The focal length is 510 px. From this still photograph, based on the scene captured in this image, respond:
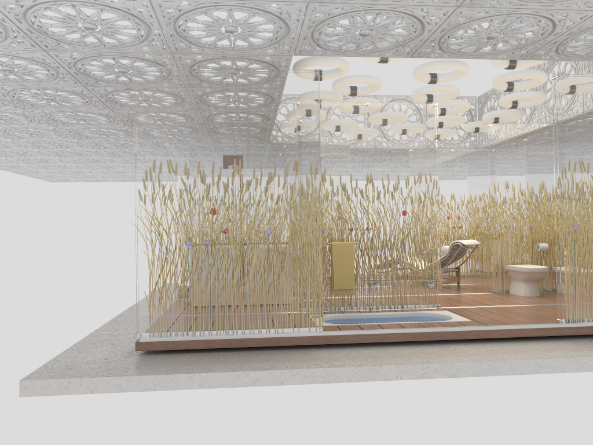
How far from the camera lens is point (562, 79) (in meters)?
5.37

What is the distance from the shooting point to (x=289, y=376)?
172 inches

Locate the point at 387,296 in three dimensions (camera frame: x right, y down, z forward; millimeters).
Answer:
(1134, 924, 6426)

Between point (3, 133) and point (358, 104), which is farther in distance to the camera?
point (3, 133)

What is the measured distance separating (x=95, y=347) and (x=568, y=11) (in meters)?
5.40

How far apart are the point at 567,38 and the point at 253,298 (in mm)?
3879

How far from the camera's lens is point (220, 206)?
500 centimetres

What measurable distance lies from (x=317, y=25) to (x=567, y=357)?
3.71 meters

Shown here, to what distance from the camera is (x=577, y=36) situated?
189 inches

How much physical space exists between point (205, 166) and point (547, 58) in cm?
375

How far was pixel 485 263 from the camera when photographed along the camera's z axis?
34.3 feet

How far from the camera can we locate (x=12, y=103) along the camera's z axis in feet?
23.0

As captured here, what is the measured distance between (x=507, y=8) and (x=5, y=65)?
16.2ft

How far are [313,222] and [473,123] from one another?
252 inches

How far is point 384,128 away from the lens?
6454 mm

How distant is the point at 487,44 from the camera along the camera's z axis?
4978 mm

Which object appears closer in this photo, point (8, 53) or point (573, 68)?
point (8, 53)

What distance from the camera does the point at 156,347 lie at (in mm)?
4939

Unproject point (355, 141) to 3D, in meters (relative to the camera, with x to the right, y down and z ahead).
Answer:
(0.74, -1.01, 6.41)

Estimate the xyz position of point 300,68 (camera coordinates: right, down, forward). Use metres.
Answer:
(0.05, -1.90, 6.31)

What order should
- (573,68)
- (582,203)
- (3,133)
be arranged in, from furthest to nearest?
(3,133)
(573,68)
(582,203)

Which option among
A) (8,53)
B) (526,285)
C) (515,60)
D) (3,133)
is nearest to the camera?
(8,53)

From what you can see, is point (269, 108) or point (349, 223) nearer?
point (269, 108)
